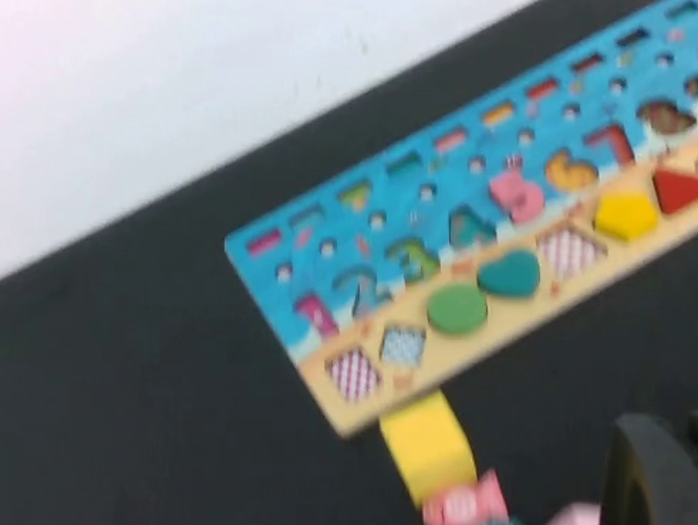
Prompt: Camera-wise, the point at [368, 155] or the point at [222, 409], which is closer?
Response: the point at [222, 409]

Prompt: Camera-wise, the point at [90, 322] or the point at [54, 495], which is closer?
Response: the point at [54, 495]

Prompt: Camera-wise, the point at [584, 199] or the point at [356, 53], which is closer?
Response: the point at [584, 199]

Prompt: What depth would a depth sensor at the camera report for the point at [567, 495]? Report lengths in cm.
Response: 43.3 centimeters

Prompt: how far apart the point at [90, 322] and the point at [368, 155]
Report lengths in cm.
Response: 22.9 centimeters

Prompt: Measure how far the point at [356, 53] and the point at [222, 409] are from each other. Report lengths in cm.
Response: 29.6 centimeters

